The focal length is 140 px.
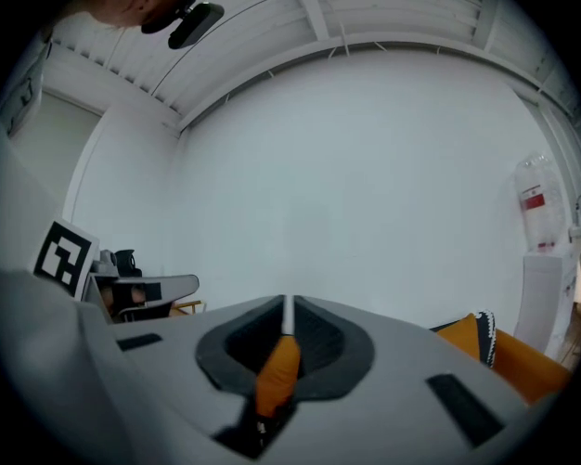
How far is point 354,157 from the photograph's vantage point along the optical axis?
0.60 metres

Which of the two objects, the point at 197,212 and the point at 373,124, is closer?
the point at 373,124

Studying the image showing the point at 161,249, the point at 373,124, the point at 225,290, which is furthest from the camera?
the point at 161,249

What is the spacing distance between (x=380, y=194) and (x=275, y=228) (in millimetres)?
515

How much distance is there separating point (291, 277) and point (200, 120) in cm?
204.4

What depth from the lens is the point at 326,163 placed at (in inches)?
25.37

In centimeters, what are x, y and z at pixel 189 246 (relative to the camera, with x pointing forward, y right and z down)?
(96.5, -79.0, 11.1)

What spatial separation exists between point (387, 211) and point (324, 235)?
293 millimetres

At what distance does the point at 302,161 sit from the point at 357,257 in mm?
552

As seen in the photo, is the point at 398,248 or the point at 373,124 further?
the point at 373,124

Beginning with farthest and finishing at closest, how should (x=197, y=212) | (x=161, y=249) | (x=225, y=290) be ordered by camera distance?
(x=161, y=249)
(x=197, y=212)
(x=225, y=290)

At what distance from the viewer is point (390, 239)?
0.50 metres

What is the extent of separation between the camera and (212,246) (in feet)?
2.83

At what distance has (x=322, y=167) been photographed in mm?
649

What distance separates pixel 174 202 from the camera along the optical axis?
45.12 inches

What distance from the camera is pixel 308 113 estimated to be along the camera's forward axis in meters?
0.72

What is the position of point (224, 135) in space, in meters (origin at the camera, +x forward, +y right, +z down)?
(0.998, -0.571, -0.828)

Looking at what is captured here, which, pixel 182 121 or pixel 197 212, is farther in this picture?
pixel 182 121

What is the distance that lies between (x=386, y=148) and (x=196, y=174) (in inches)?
55.23

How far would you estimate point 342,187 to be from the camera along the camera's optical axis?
0.60 metres

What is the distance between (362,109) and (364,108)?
1.4 cm

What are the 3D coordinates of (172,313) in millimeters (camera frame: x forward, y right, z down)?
(728, -825, 566)

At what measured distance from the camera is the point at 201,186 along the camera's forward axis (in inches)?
39.15
